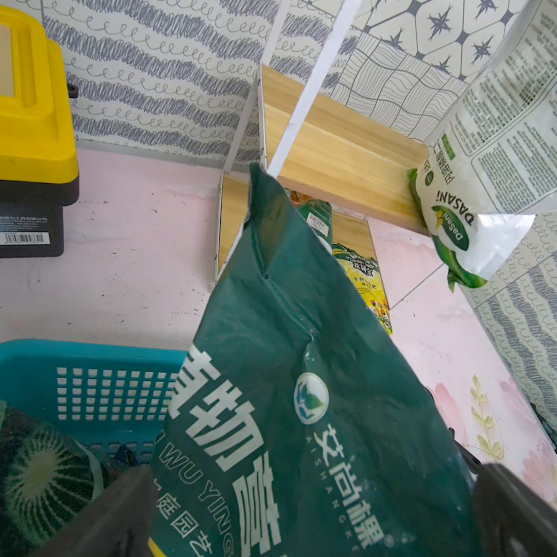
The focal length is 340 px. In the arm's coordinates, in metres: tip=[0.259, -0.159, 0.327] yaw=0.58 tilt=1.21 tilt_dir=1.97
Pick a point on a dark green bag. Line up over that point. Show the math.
Dark green bag: at (309, 418)
Where the gripper would land: (240, 526)
Error right in the image ≈ 0.007 m
Error up in the image ≈ 0.027 m
Image right, in the arm's axes = (cos(yaw), sin(yaw)) = (cos(0.58), sin(0.58)) = (0.836, 0.548)
Image up, in the arm's axes = (-sin(yaw), cos(yaw)) = (-0.548, 0.836)
Move = error right · image right + error up · image up = 0.007 · (0.836, 0.548) + 0.027 · (-0.548, 0.836) = (-0.009, 0.026) m
New position = tip + move = (0.259, -0.159) + (-0.009, 0.026) = (0.250, -0.133) m
Distance to move = √((-0.009)² + 0.026²) = 0.028 m
Lined up already (within 0.02 m)? 0.028 ≥ 0.02, so no
